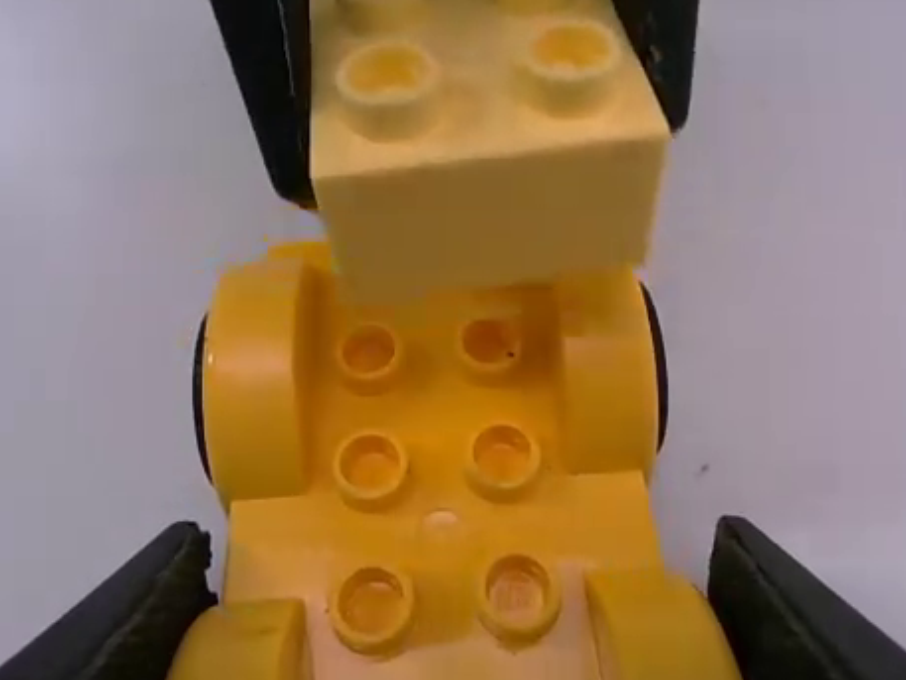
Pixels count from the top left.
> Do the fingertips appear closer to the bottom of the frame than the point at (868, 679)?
No.
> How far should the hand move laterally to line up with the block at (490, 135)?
Roughly 2 mm right.
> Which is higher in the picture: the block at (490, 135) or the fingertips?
In the picture, the block at (490, 135) appears higher than the fingertips.
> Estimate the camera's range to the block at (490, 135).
It's 69 mm away.
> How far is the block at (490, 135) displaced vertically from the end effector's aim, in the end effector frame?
Estimate: 54 mm up.
